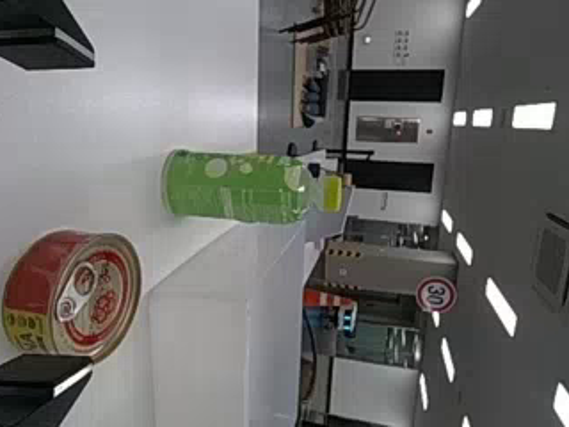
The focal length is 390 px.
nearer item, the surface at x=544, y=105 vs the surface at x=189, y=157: The surface at x=189, y=157.
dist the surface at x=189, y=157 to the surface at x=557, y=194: 452 cm.
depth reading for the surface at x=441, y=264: 832 cm.
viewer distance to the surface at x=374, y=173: 1109 cm.
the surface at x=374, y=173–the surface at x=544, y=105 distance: 672 cm.
